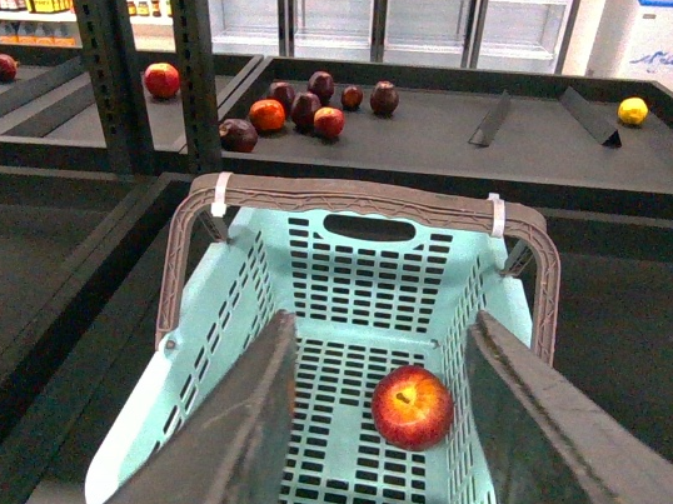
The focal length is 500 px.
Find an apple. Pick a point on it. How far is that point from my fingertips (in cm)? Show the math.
Where the fingertips would meet: pixel (384, 311), depth ≈ 10.2 cm
Apple: pixel (412, 408), depth ≈ 48.7 cm
Ahead = object depth - fingertip depth = 48.7 - 10.2 = 38.5 cm
Right of the fingertips ≈ 6.6 cm
Down from the fingertips ≈ 16.5 cm
Total distance = √(ahead² + right² + down²) = √(38.5² + 6.6² + 16.5²) = 42.4 cm
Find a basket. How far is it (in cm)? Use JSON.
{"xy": [347, 277], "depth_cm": 58.7}
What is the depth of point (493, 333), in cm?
8.8
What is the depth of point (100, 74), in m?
0.80
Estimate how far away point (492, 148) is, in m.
1.20
